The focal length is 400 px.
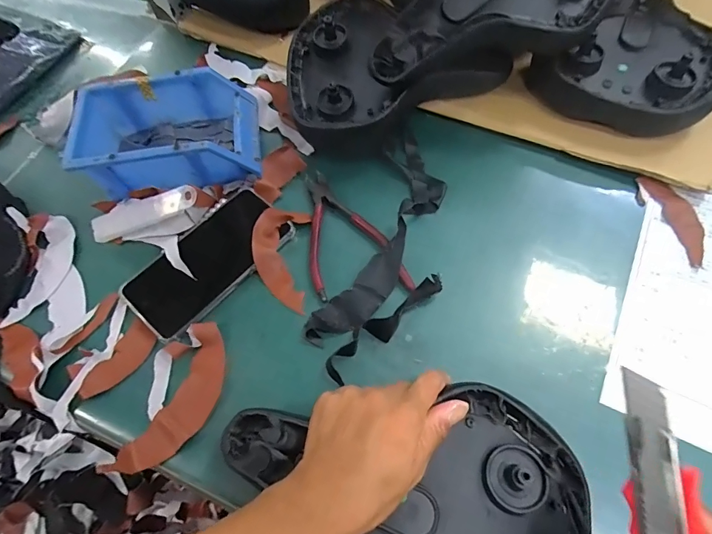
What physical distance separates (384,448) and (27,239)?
0.428 meters

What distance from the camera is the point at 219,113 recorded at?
485mm

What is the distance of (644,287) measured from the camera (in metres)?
0.377

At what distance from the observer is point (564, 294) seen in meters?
0.382

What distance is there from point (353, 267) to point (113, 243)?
265mm

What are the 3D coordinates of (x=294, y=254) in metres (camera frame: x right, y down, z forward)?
(-0.062, -0.013, 0.410)

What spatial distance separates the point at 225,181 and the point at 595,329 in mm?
396

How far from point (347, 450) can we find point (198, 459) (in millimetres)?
157

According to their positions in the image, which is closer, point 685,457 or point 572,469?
point 572,469

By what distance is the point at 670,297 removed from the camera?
0.371 m

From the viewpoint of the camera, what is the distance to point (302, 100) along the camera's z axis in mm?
459

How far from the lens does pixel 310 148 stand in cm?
47.4

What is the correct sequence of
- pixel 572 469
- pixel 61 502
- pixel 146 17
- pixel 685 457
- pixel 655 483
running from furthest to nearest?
pixel 61 502, pixel 146 17, pixel 685 457, pixel 572 469, pixel 655 483

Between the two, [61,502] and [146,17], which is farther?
[61,502]

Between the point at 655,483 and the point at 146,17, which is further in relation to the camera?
the point at 146,17

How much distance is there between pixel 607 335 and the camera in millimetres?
358

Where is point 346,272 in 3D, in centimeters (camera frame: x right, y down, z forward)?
(-0.9, 0.5, 40.6)

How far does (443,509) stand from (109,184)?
0.442m

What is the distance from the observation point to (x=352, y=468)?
0.235 m

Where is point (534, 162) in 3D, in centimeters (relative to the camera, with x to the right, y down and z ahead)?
(20.1, -11.8, 45.3)

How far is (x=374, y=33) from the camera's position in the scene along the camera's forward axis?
0.470 m

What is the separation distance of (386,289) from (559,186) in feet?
0.741

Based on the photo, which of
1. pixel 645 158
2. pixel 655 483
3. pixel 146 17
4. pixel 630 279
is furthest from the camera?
pixel 146 17
